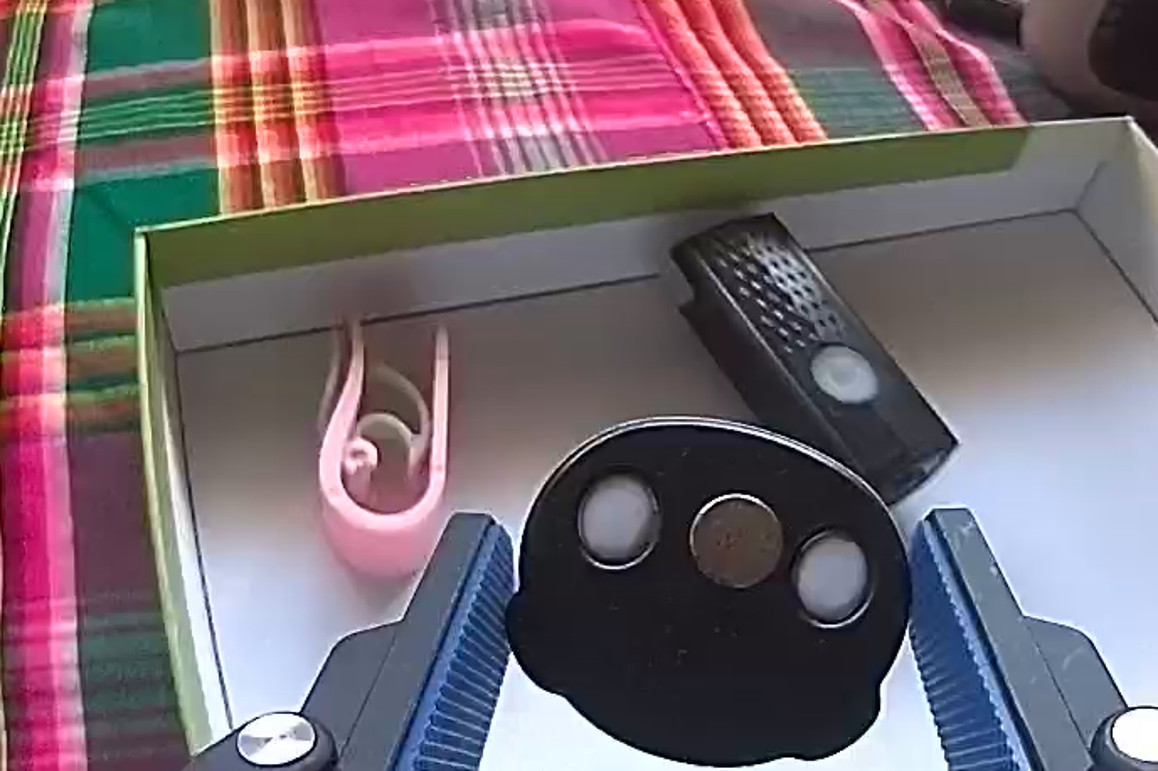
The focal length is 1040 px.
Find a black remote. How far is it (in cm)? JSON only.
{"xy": [768, 317], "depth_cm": 19.8}
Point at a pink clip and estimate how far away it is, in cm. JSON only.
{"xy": [384, 462], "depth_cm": 17.2}
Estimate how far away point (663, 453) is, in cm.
12.1
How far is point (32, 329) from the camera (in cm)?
17.9
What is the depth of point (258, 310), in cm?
18.7
